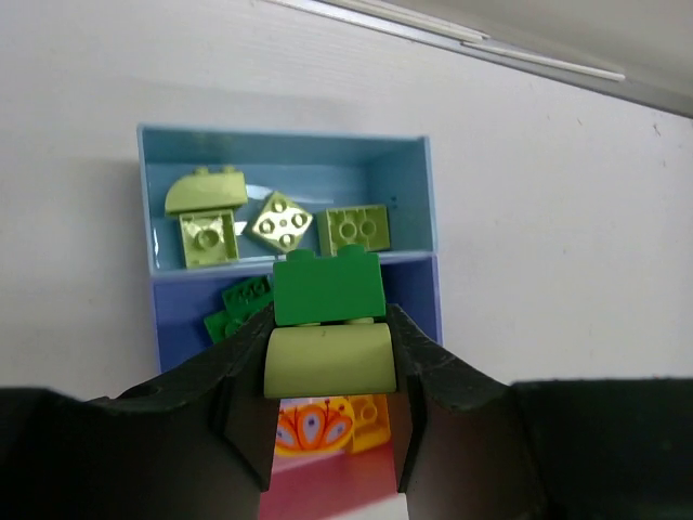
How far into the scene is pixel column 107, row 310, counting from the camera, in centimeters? Pixel column 107, row 310 sits about 25.8 centimeters away.
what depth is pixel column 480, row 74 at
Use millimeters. Close to 379 millimeters.
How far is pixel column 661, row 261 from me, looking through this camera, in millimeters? Depth: 492 millimeters.
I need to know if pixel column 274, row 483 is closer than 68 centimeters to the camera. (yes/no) yes
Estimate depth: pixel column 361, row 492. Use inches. The depth is 10.4 inches.
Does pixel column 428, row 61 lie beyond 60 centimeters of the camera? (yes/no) no
